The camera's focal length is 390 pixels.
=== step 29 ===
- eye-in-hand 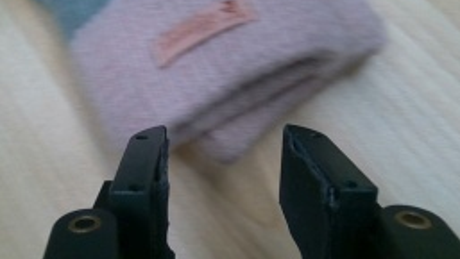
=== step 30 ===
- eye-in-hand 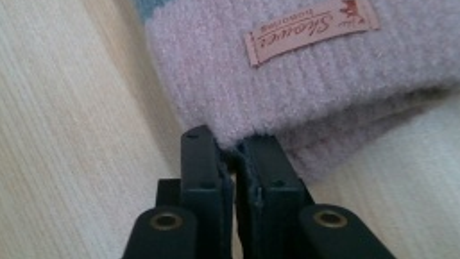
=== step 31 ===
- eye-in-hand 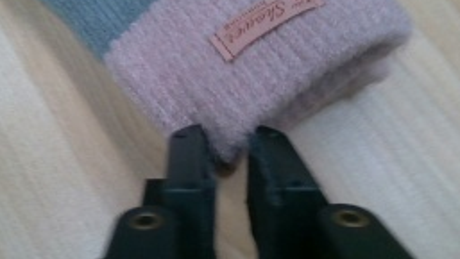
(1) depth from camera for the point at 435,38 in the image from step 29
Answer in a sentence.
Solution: The point at 435,38 in the image from step 29 is at a depth of 15.5 centimeters.
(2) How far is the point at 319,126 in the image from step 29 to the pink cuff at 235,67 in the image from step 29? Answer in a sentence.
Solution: The actual distance between the point at 319,126 in the image from step 29 and the pink cuff at 235,67 in the image from step 29 is close to 4.9 centimeters.
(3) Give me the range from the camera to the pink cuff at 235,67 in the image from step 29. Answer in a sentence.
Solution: The range from the camera to the pink cuff at 235,67 in the image from step 29 is 11.6 centimeters.
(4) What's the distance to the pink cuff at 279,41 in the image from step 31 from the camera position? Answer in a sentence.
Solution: Seen from the camera, the pink cuff at 279,41 in the image from step 31 lies at a depth of 10.9 centimeters.
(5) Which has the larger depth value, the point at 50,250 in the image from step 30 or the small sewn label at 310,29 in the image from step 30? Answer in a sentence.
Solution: Of the point at 50,250 in the image from step 30 and the small sewn label at 310,29 in the image from step 30, the one sitting further away is the point at 50,250 in the image from step 30.
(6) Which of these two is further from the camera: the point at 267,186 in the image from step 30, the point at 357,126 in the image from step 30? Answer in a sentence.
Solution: Given the point at 267,186 in the image from step 30 and the point at 357,126 in the image from step 30, the farther one from the lens is the point at 357,126 in the image from step 30.
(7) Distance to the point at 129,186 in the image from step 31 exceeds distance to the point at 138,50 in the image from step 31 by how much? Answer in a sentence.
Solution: Along the depth axis, the point at 129,186 in the image from step 31 lies beyond the point at 138,50 in the image from step 31 by 2.2 centimeters.
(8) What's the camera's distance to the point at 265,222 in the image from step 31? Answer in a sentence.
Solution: The scene depth at the point at 265,222 in the image from step 31 is 8.0 centimeters.
